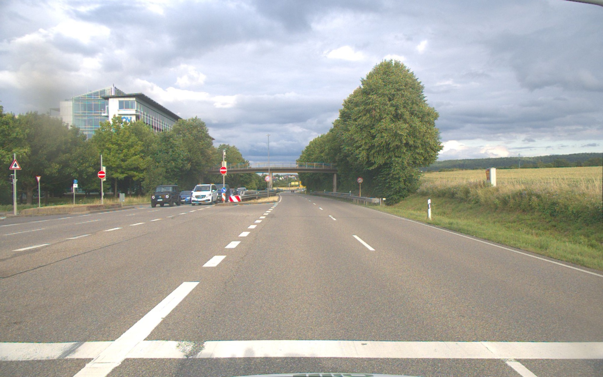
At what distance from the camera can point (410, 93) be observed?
163 feet

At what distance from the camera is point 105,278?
856 cm

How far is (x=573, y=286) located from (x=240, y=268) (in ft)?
18.8

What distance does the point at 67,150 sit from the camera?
188ft

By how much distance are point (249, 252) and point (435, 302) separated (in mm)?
5843

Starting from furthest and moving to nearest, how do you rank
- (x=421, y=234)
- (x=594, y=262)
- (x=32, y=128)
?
(x=32, y=128) → (x=421, y=234) → (x=594, y=262)

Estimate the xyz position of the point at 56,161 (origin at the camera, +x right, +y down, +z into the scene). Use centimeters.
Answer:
(-2770, -255, 5611)

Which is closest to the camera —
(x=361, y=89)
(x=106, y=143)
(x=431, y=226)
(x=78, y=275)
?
(x=78, y=275)

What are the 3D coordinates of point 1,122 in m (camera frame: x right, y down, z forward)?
(-27.99, -5.52, 46.57)

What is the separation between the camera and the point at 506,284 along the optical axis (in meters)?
8.20

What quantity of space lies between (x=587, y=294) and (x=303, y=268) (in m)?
4.77

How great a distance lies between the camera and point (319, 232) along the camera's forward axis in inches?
696

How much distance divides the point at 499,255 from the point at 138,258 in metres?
8.16

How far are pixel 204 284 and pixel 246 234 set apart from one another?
843 centimetres

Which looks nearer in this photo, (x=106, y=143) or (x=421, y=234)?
(x=421, y=234)

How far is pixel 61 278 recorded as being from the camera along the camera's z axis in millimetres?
8589

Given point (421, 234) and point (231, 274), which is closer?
point (231, 274)

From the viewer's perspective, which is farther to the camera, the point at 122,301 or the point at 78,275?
the point at 78,275

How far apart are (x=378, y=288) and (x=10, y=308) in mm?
5013

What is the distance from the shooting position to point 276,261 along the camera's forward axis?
1059 cm

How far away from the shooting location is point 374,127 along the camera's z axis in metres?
46.9

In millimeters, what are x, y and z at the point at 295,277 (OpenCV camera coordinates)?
(-189, 1502, 8721)

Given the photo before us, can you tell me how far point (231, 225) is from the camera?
2072 centimetres
